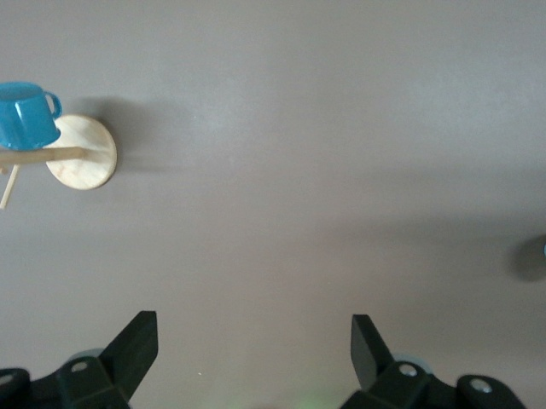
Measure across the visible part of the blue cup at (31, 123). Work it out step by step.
Actual size: about 8.9 cm
Edge pixels: (31, 83), (31, 149)
Size in the image = 149 - 83 = 66 px
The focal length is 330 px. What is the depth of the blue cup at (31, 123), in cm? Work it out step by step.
Distance from the camera = focal length * actual size / size in the image = 330 * 8.9 / 66 = 44.5 cm
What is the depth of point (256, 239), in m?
0.597
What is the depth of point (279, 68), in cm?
53.3
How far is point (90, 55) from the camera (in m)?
0.550
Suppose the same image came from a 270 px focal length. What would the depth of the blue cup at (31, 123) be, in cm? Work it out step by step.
Distance from the camera = focal length * actual size / size in the image = 270 * 8.9 / 66 = 36.4 cm
